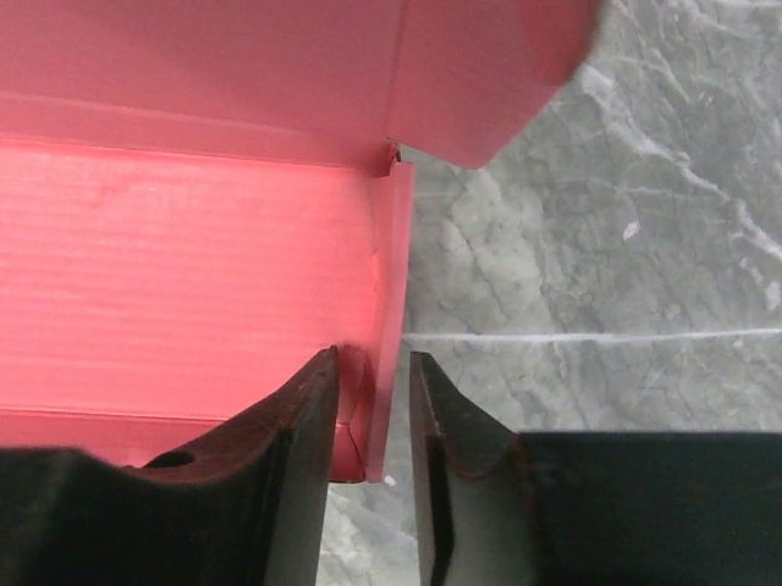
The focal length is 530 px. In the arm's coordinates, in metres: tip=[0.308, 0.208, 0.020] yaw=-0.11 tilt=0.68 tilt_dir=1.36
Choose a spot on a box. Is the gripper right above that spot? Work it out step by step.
Box: pixel (141, 183)
Spot straight below the gripper: (376, 357)
Offset right in the picture: about -0.062 m
Offset up in the picture: about 0.049 m
Picture right, in the arm's axes = (cos(yaw), sin(yaw)) = (cos(-0.11), sin(-0.11)) = (0.994, -0.110)
Picture up, in the arm's axes = (-sin(yaw), cos(yaw)) = (0.110, 0.994)
Move = offset right * picture right + offset up * picture up = -0.062 * (0.994, -0.110) + 0.049 * (0.110, 0.994) = (-0.056, 0.056) m
Target = tip + move = (0.308, 0.208) + (-0.056, 0.056) = (0.252, 0.264) m
Distance to move = sqrt((-0.056)^2 + 0.056^2) = 0.079 m
Lined up (within 0.02 m)? 0.079 >= 0.02, so no
